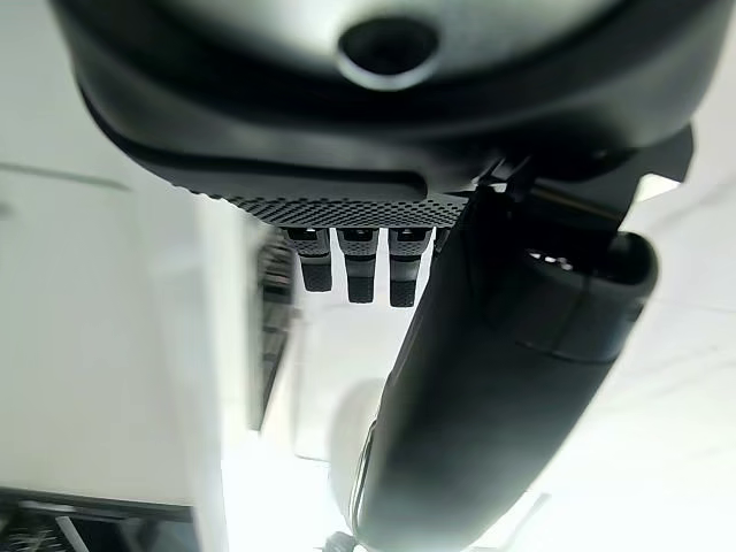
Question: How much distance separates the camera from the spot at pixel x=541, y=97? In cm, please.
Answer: 4.4 centimeters from the camera.

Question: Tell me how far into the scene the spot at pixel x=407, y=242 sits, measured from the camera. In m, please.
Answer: 0.148 meters or so.

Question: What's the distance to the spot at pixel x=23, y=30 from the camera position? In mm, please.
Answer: Around 162 millimeters.

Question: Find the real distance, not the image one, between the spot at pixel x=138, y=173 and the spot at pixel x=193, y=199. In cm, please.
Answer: Roughly 2.7 centimeters in a straight line.

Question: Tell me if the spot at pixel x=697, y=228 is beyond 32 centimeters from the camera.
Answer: Yes

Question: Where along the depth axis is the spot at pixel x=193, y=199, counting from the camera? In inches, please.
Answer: It's roughly 7.3 inches from the lens.

